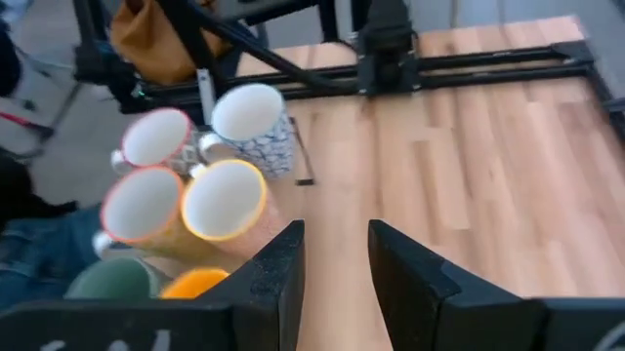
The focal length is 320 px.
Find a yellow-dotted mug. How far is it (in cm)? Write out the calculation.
Pixel: (140, 214)
Edge pixels: (153, 252), (159, 165)
Apparent span = sqrt((159 - 153)**2 + (252 - 165)**2) = 87 px
True span ~ 9.0 cm
Depth = focal length * true span / apparent span = 320 * 9.0 / 87 = 33.1 cm
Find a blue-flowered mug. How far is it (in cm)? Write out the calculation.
Pixel: (252, 128)
Edge pixels: (213, 111), (293, 141)
Apparent span = sqrt((293 - 213)**2 + (141 - 111)**2) = 85 px
True span ~ 9.8 cm
Depth = focal length * true span / apparent span = 320 * 9.8 / 85 = 36.9 cm
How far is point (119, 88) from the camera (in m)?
0.71
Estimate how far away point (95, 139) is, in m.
1.85
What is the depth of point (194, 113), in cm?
72.7
